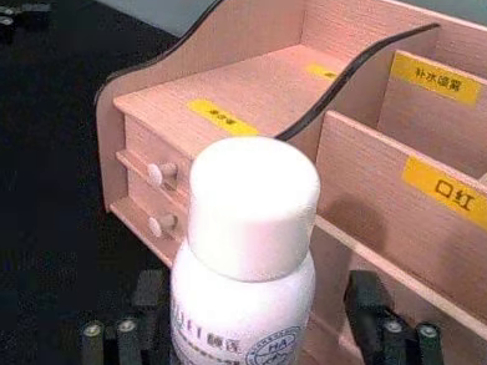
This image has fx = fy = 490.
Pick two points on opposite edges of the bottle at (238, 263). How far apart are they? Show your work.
Actual size ≈ 4.3 cm
Edges: (176, 260), (312, 267)
Size in the image = √((312 - 176)² + (267 - 260)²) = 136 px
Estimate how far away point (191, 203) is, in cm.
13.1
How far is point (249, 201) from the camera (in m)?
0.121
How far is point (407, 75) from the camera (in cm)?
27.6
